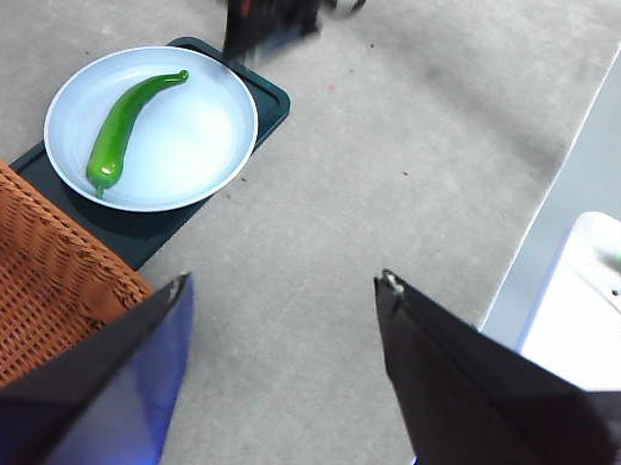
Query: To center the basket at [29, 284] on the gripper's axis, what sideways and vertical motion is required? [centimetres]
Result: left 21.2 cm, down 16.3 cm
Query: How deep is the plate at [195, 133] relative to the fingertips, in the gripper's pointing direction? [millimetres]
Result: 432 mm
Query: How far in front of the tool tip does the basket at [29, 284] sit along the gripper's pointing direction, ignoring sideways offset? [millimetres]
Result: 280 mm
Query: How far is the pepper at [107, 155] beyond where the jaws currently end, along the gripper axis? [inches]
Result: 14.6 in
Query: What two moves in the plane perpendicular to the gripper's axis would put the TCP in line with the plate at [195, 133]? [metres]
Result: left 0.095 m, down 0.077 m
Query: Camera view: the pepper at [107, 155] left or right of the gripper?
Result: left
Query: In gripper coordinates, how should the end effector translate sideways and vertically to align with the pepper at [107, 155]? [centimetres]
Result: left 16.7 cm, down 8.2 cm
